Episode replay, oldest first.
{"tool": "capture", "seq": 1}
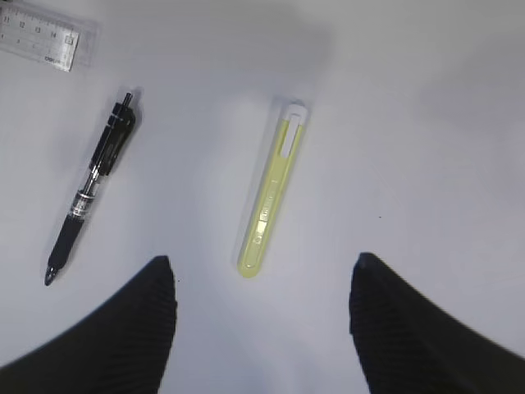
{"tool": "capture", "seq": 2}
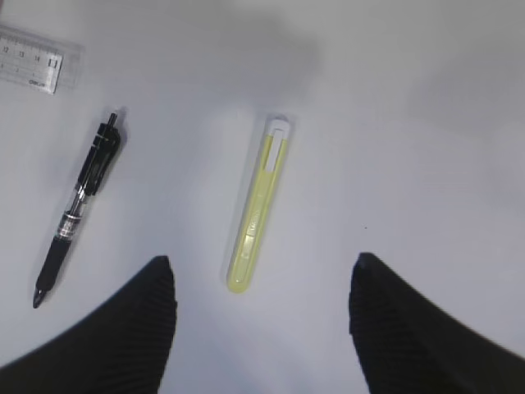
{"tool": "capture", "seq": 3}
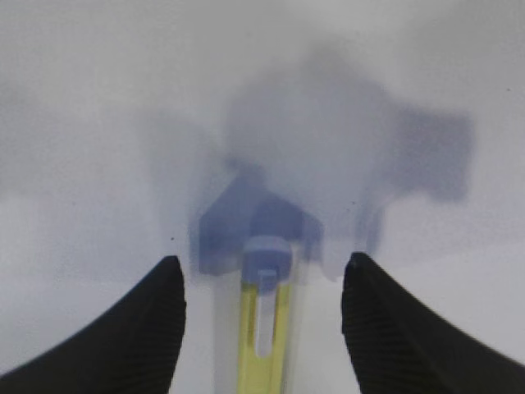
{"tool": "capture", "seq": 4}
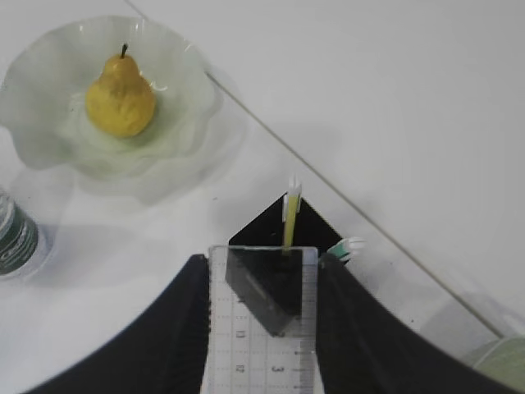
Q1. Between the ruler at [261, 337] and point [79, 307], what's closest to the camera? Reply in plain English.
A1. Of the ruler at [261, 337] and point [79, 307], nearest the camera position is the ruler at [261, 337].

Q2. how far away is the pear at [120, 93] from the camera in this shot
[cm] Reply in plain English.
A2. In camera coordinates, the pear at [120, 93] has a depth of 41.7 centimetres.

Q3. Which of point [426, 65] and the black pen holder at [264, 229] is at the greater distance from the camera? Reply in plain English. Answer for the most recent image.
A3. Comparing point [426, 65] with the black pen holder at [264, 229], the object at greater depth is point [426, 65].

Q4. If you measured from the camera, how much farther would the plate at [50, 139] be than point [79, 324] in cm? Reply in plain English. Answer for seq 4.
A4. The plate at [50, 139] is farther from the camera than point [79, 324] by 6.9 centimetres.

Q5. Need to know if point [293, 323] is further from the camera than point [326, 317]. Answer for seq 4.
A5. yes

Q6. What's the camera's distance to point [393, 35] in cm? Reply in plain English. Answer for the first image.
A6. The camera is separated from point [393, 35] by 27.2 centimetres.

